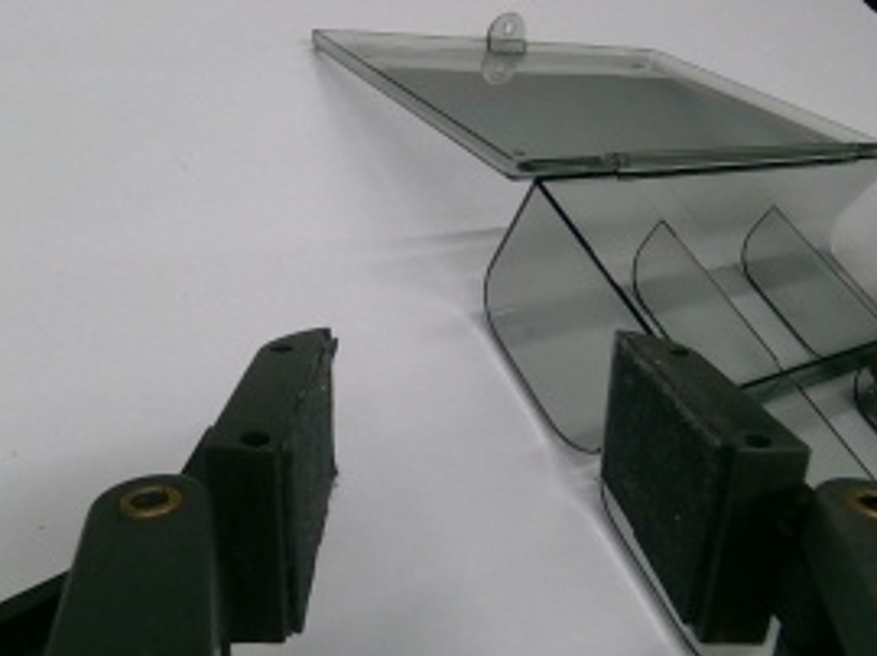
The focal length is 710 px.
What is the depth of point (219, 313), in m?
0.175
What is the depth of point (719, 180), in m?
0.216
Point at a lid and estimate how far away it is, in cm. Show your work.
Location: (609, 125)
Edge pixels: (316, 44), (765, 162)
Apparent span = sqrt((765 - 316)^2 + (162 - 44)^2) = 464 px
True span ≈ 15.6 cm
Distance from the camera = focal length * true span / apparent span = 710 * 15.6 / 464 = 23.9 cm
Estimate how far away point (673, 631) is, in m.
0.164
